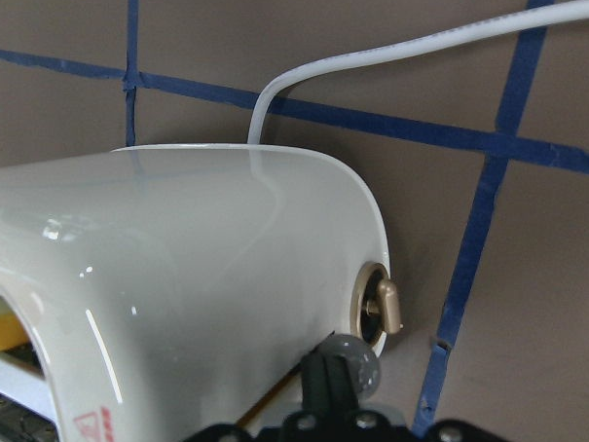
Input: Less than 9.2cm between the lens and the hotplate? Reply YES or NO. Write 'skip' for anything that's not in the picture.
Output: skip
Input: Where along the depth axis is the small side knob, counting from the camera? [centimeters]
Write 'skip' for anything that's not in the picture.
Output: 19.4cm.
